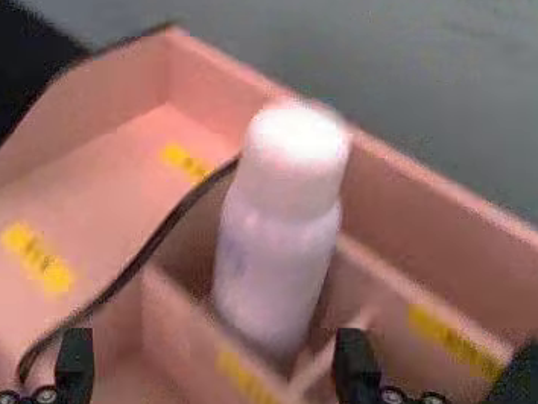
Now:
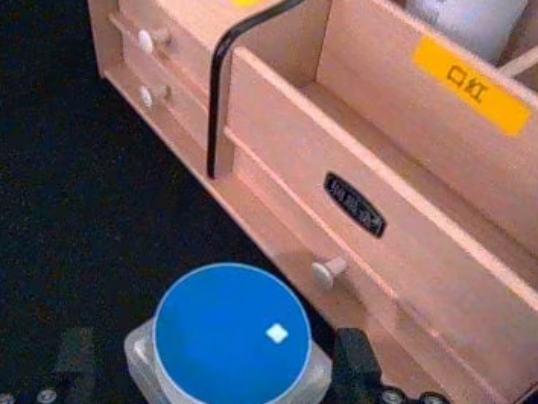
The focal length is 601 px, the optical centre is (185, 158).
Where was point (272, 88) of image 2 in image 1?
out of view
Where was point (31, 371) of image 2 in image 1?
out of view
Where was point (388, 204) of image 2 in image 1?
out of view
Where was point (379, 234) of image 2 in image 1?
out of view
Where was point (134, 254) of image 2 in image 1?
out of view
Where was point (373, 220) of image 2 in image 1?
out of view
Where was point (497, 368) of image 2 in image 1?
out of view
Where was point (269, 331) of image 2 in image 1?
out of view
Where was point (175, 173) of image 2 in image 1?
out of view
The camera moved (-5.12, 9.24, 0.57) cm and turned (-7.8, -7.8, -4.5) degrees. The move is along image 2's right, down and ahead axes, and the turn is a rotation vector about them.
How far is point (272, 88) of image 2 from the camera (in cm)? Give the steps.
In image 1: out of view, so can't triangulate
Depth ~ 23.6 cm
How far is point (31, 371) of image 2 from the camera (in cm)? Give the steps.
In image 1: out of view, so can't triangulate
Depth ~ 24.8 cm
